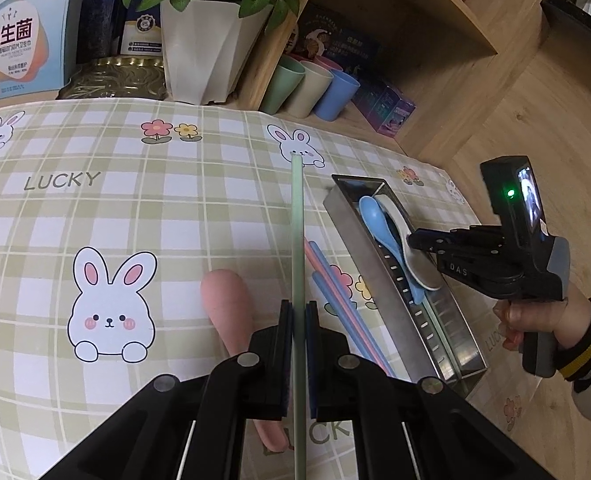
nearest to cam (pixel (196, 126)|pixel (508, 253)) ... pixel (508, 253)
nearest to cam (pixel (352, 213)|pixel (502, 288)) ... pixel (502, 288)
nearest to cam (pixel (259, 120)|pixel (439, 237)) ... pixel (439, 237)
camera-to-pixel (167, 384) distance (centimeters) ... 6.5
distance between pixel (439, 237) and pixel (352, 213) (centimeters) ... 9.7
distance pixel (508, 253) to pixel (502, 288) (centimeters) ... 2.7
